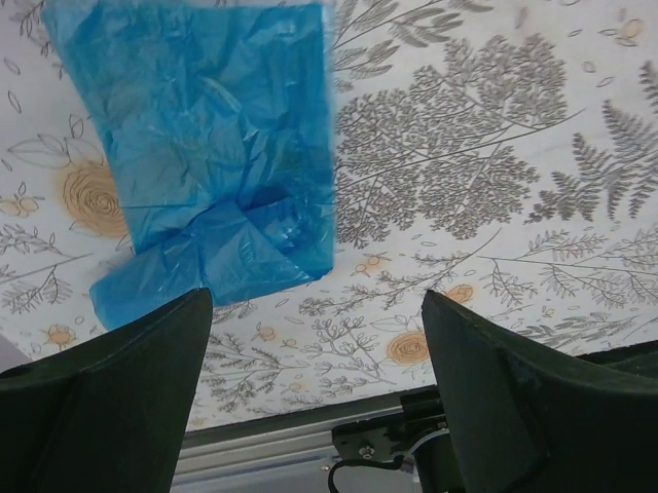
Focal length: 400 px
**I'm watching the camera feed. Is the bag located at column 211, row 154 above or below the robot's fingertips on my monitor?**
Above

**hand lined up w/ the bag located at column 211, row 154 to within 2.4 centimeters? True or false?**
False

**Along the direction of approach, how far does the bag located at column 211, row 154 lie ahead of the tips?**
0.074 meters

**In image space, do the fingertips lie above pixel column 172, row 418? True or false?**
True

